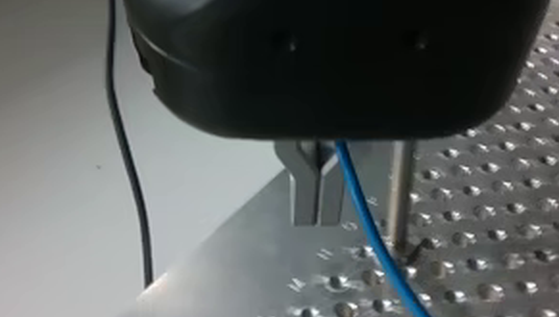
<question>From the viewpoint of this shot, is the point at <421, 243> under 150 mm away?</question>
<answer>No</answer>
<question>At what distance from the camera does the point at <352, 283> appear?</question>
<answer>Approx. 234 mm</answer>
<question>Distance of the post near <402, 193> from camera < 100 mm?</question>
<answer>No</answer>
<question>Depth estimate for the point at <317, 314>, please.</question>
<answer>Approx. 224 mm</answer>
